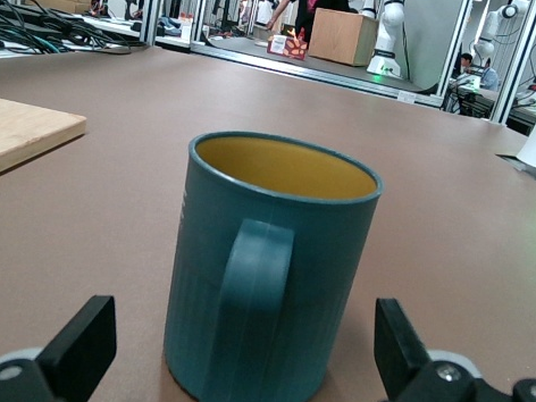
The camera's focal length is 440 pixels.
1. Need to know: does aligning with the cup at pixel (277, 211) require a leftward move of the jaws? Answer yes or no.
No.
